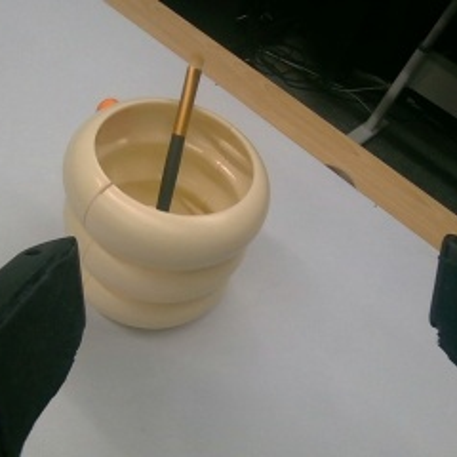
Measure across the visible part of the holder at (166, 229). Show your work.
Real size ≈ 12.7 cm
Edge pixels: (166, 99), (166, 328)
Size in pixels = 328 - 99 = 229 px
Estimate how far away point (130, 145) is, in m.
0.240
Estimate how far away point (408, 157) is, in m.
1.704
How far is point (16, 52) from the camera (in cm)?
36.7
